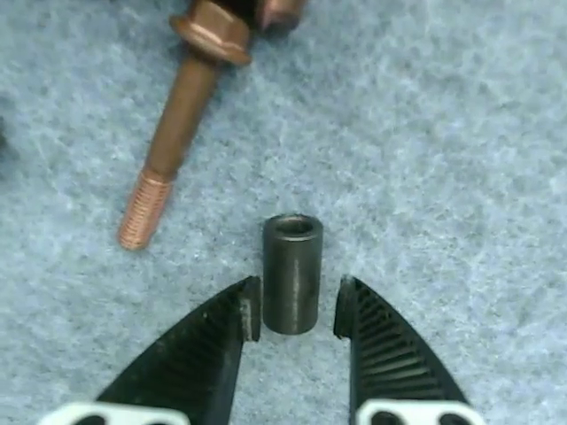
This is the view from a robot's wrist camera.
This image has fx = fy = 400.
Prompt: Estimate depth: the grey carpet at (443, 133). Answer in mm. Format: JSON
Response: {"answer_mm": 112}

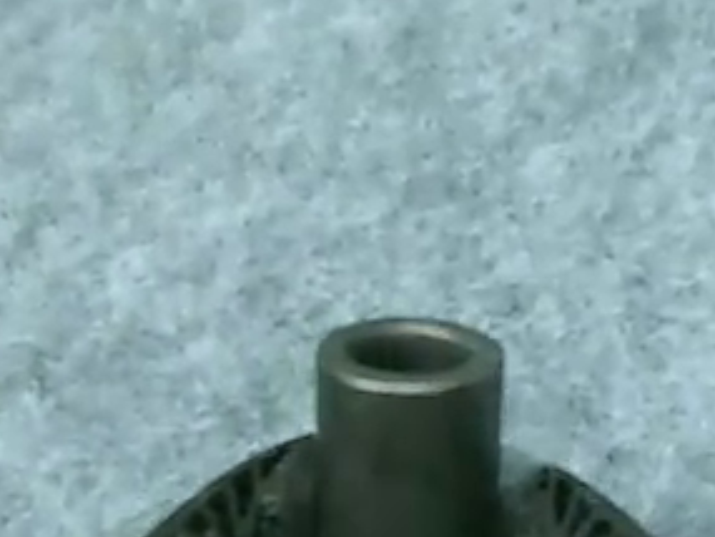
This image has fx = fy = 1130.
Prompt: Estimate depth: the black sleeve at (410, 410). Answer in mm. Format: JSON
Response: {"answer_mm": 103}

